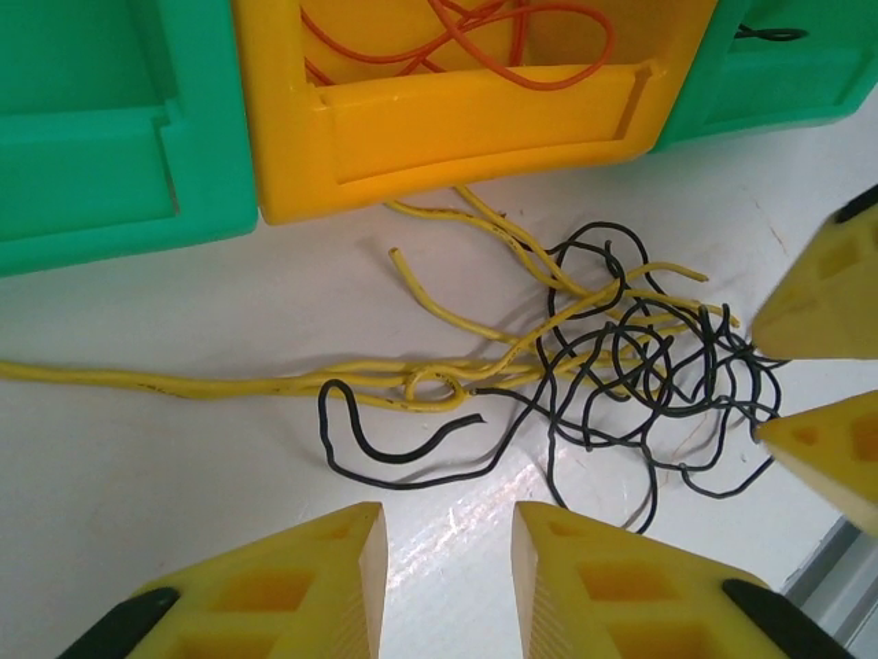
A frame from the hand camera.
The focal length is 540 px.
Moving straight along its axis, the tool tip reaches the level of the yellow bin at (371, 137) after 0.05 m.
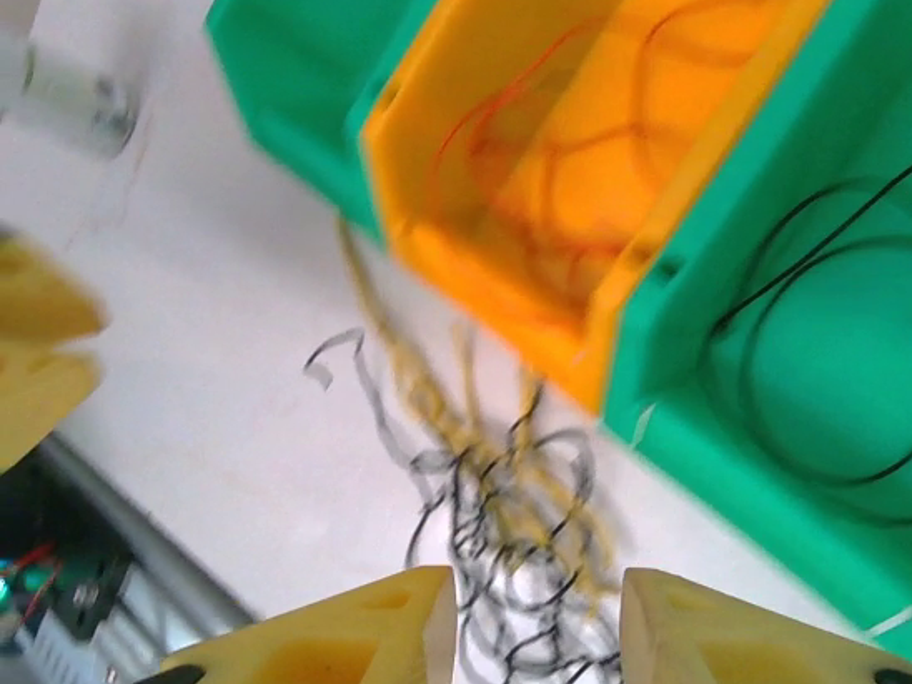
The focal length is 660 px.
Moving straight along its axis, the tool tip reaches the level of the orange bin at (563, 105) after 0.23 m.
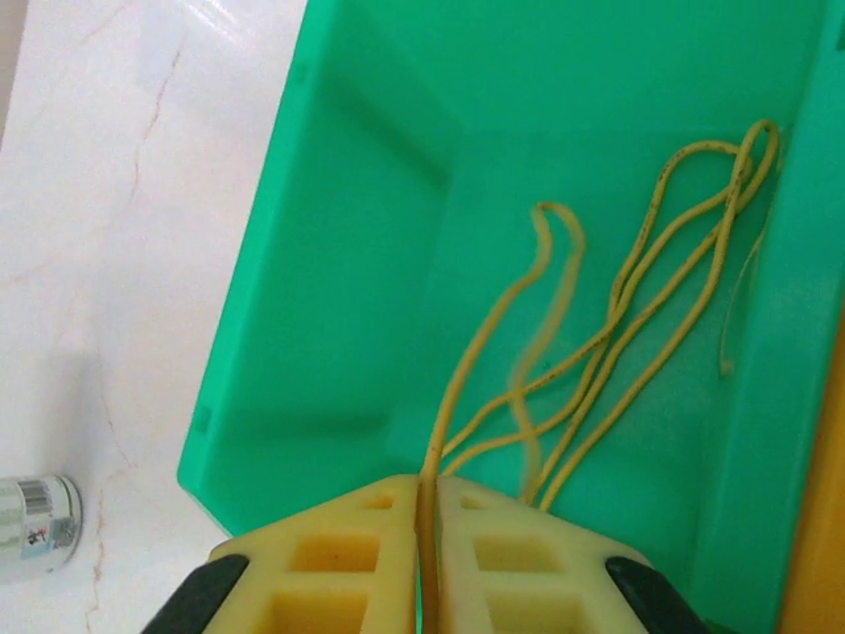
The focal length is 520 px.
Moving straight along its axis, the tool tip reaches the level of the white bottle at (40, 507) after 0.11 m.
